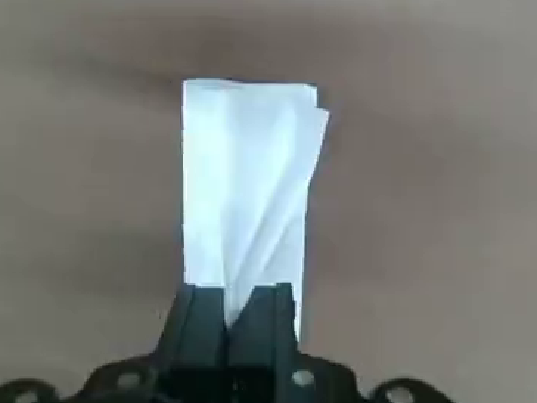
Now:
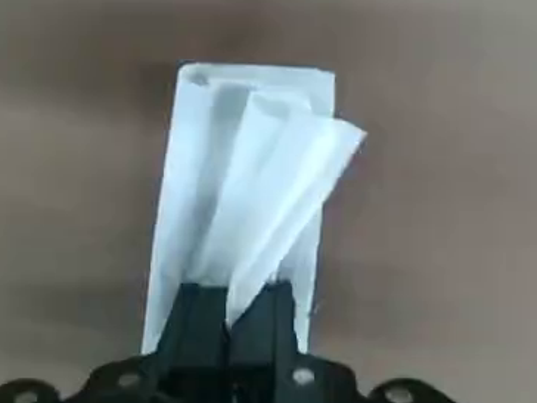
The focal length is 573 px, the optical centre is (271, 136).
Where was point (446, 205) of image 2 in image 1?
[403, 183]
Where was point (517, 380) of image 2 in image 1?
[468, 321]
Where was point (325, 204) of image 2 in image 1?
[309, 186]
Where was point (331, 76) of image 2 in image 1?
[314, 88]
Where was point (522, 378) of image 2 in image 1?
[473, 320]
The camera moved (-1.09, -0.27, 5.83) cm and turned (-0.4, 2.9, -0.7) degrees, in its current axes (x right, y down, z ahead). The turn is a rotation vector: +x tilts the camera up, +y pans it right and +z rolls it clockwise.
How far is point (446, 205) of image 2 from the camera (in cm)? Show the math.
Match in image 1: (403, 183)
Lens distortion: small
Corrected for the turn = (403, 183) rotated by (0.4, -2.9, 0.7) degrees = (372, 180)
Shift in x = 372 - 446 = -74 px
Pixels from centre = 372 - 271 = 101 px
Depth = (focal length × move right - pixels from centre × move ahead) / shift = (573 × (-1.09) - 101 × 5.83) / (-74) = (-624.57 - 588.83) / (-74) = -1213.4 / (-74) = 16.4 cm
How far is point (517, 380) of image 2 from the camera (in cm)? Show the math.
Match in image 1: (468, 321)
Lens distortion: small
Corrected for the turn = (468, 321) rotated by (0.4, -2.9, 0.7) degrees = (434, 316)
Shift in x = 434 - 517 = -83 px
Pixels from centre = 434 - 271 = 163 px
Depth = (focal length × move right - pixels from centre × move ahead) / shift = (573 × (-1.09) - 163 × 5.83) / (-83) = (-624.57 - 950.29) / (-83) = -1574.86 / (-83) = 19.0 cm
